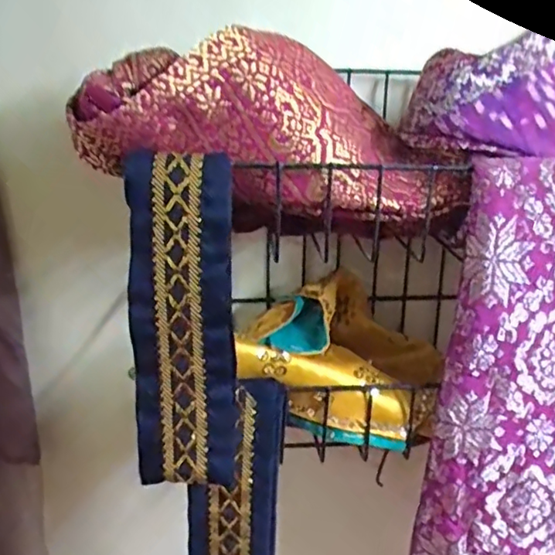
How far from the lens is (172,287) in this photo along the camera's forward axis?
0.939ft

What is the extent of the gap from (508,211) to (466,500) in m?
0.17

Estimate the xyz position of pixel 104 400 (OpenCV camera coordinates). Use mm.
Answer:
(-135, 96, 453)

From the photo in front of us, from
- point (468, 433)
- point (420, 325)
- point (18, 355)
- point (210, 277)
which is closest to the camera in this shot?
point (210, 277)

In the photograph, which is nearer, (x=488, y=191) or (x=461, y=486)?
(x=488, y=191)

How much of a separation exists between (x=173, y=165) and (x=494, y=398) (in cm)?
21.7

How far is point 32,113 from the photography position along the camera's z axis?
0.44 meters

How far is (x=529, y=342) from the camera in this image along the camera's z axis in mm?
321

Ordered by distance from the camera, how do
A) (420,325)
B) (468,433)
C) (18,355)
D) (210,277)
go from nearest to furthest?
(210,277) < (468,433) < (18,355) < (420,325)

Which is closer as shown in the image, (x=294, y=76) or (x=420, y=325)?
(x=294, y=76)

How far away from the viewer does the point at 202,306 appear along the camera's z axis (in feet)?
0.94

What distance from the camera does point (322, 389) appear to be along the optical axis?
0.34m

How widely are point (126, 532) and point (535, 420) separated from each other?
341mm

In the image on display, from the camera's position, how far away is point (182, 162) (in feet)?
0.93

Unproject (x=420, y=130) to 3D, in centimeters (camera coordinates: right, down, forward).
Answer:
(7.9, -8.2, 32.2)

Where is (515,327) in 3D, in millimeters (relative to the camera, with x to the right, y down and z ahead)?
(130, 27, 317)

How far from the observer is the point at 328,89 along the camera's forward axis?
329 mm

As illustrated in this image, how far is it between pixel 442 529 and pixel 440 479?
0.03 meters

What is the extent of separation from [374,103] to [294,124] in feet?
0.36

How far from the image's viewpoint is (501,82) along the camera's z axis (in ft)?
1.00

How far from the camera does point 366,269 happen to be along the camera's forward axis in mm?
433

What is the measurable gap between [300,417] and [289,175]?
14.6 centimetres

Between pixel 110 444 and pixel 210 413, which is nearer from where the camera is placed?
pixel 210 413
